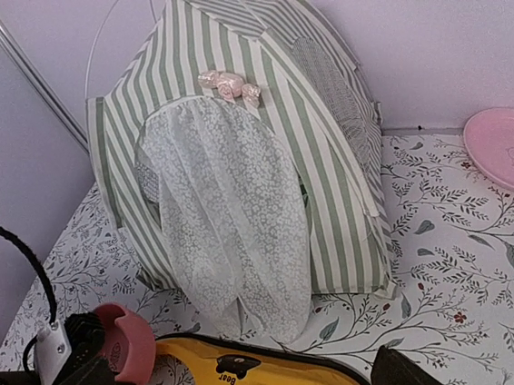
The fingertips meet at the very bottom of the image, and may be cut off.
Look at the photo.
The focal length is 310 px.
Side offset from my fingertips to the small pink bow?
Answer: 0.9 cm to the left
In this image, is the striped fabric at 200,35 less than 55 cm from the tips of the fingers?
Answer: yes
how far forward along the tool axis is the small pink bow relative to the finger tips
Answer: 19.3 cm
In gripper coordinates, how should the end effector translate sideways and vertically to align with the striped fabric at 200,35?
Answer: 3.9 cm to the left / 13.1 cm up
